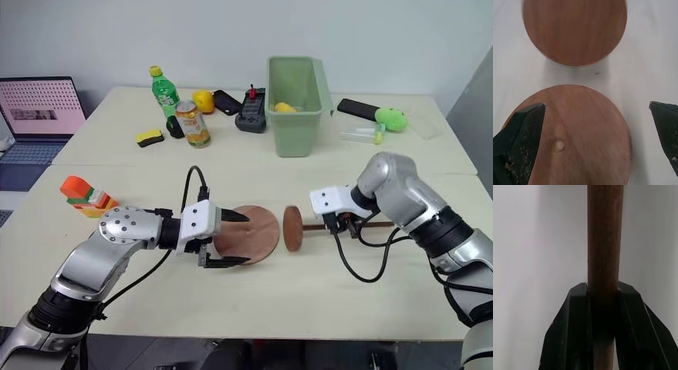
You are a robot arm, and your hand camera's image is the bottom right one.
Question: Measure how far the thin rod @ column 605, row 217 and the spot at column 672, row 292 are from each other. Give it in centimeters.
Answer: 9.5

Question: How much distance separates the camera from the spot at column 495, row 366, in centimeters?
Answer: 15.0

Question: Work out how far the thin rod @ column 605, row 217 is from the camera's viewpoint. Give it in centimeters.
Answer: 6.8

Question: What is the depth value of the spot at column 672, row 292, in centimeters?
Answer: 14.1

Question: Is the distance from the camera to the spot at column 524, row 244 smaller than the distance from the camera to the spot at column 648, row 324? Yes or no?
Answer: no

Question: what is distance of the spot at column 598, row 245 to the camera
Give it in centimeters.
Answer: 7.2

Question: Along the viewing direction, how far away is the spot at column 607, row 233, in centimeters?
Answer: 7.0

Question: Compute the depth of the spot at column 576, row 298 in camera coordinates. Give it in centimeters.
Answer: 7.4

